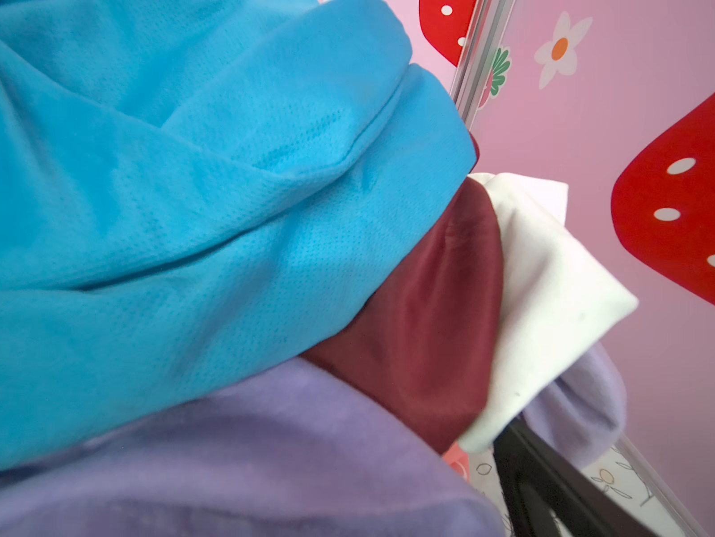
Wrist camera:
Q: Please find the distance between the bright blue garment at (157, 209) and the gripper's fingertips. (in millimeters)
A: 79 millimeters.
